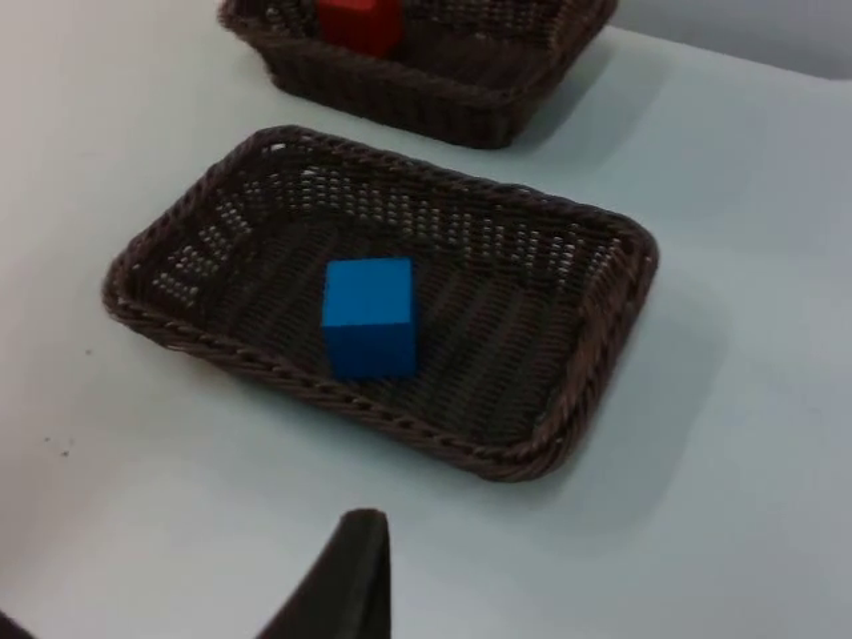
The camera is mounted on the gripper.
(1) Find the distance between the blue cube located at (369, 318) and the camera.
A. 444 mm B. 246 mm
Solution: A.
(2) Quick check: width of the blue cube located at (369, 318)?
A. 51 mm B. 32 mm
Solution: A.
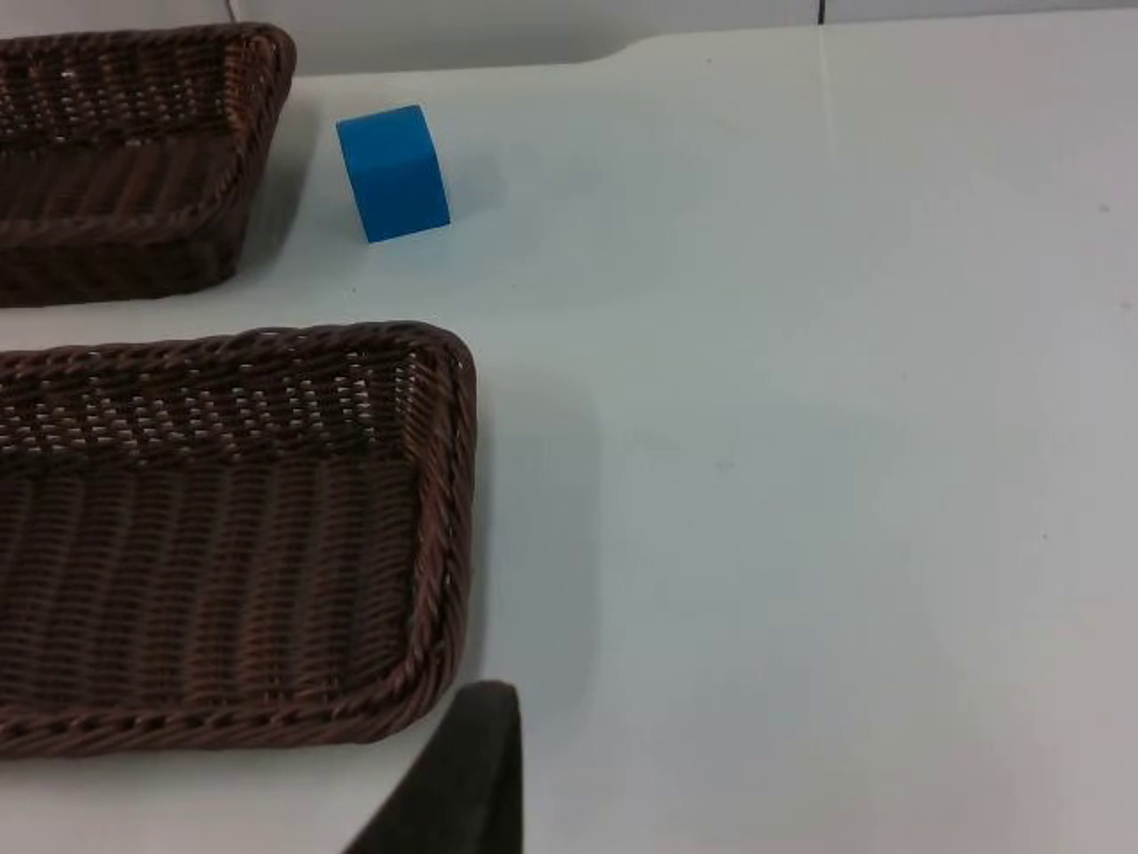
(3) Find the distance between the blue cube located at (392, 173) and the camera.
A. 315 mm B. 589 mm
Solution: B.
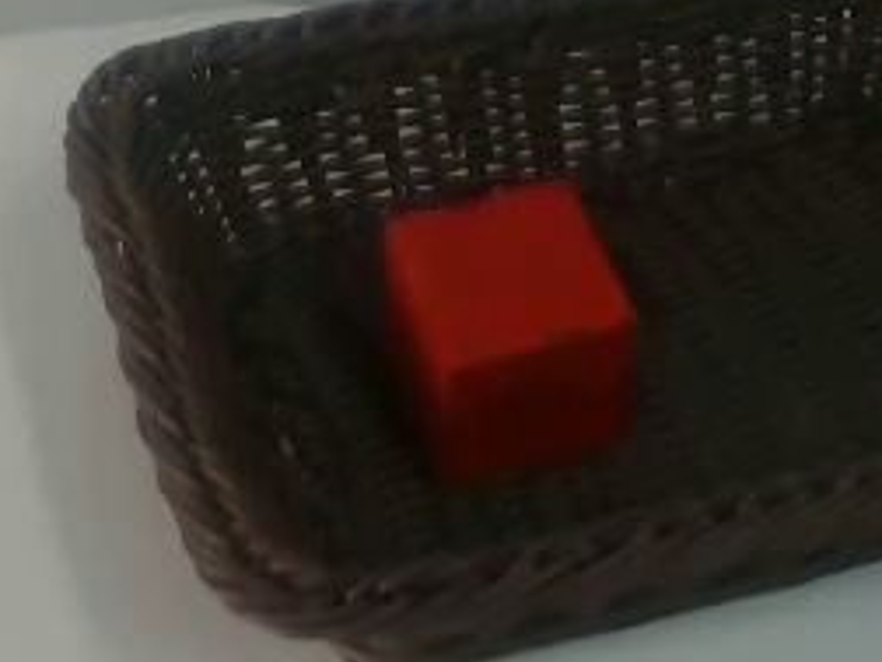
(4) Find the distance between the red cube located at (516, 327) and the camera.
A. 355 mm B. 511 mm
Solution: B.
